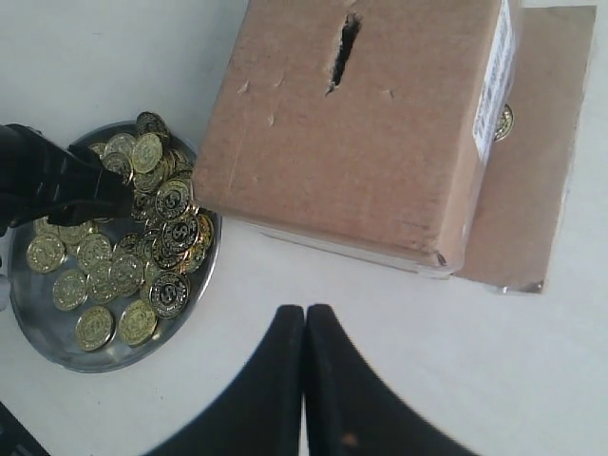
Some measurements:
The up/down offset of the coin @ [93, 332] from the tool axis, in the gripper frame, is 13.9 cm down.
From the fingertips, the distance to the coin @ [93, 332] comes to 29.4 cm.
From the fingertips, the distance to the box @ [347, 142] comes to 12.4 cm.
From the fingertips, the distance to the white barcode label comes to 19.7 cm.
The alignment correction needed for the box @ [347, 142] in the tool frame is 2.1 cm right and 2.6 cm up.
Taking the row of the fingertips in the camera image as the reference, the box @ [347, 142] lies above it.
